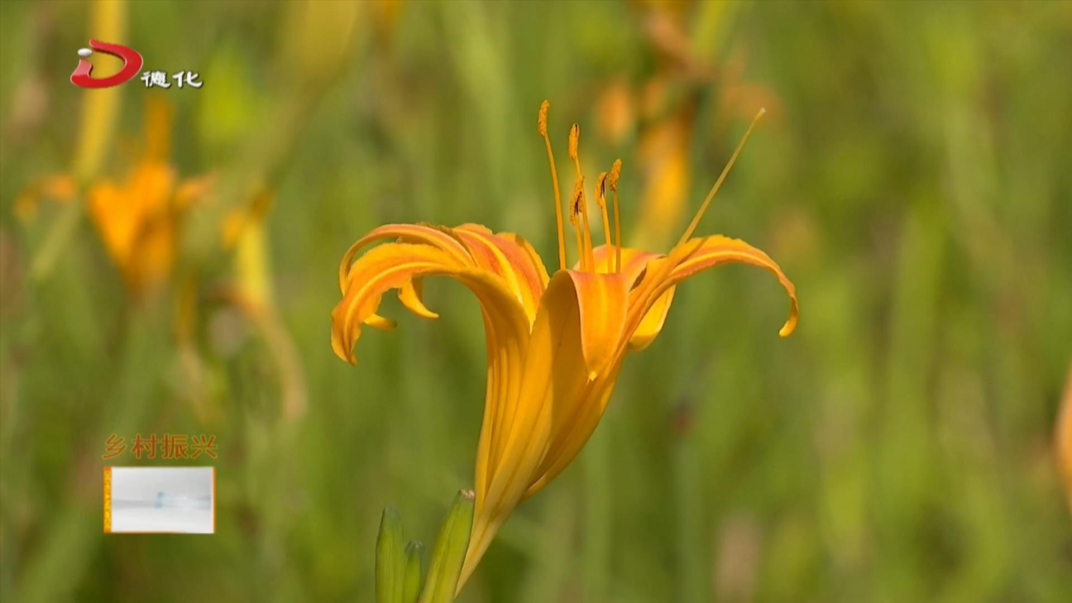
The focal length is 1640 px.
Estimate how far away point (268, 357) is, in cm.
51.8
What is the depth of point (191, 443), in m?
0.52
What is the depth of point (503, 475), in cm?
36.4
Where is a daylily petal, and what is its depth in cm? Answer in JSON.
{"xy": [402, 273], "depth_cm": 35.2}
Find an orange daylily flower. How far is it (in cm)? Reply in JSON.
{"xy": [537, 324], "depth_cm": 35.8}
